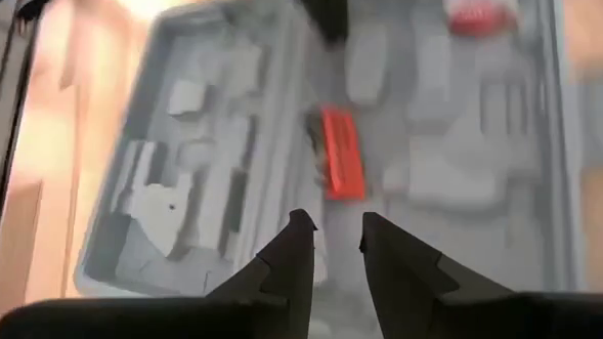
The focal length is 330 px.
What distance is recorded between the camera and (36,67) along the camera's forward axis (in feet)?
1.167

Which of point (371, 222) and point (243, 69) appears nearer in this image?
point (371, 222)

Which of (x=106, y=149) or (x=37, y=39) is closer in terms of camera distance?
(x=106, y=149)

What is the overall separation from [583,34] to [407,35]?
8.1 cm

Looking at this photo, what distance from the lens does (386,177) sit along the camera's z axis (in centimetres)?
16.3

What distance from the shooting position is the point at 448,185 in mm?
149

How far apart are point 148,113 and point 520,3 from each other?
238mm

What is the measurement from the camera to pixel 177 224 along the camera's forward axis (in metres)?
0.198

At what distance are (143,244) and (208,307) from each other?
200 millimetres

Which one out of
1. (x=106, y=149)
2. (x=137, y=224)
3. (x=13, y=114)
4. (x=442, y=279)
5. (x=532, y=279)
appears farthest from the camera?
(x=13, y=114)

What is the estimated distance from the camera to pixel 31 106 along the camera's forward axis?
33.6cm

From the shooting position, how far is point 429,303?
0.060m

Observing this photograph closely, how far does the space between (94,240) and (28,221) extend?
0.114 m

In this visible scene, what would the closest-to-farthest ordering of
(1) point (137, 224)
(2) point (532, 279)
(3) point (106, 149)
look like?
(2) point (532, 279) < (1) point (137, 224) < (3) point (106, 149)

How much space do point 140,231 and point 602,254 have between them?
9.37 inches

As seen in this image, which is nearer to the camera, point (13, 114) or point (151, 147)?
point (151, 147)

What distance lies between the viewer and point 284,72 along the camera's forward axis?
18.8 cm

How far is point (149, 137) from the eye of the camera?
237 mm

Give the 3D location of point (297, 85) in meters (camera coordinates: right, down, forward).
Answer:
(-0.002, -0.045, 0.181)

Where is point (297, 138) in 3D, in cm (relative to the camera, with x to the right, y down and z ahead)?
(-0.2, -1.6, 17.4)

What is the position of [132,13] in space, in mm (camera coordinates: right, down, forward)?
(-159, -146, 316)

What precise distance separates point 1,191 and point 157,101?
19.4 cm

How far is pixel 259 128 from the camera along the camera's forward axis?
0.192m
